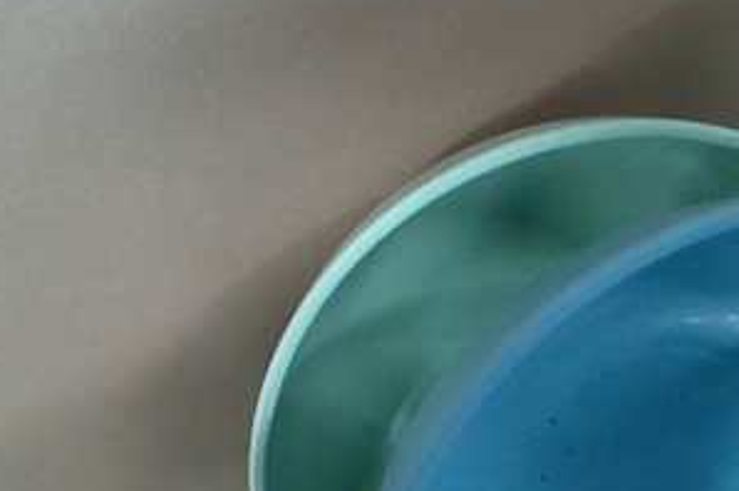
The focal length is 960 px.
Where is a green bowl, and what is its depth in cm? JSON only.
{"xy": [445, 306], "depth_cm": 20.0}
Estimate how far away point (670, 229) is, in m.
0.14
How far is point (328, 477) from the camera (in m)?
0.20
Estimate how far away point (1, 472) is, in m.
0.23
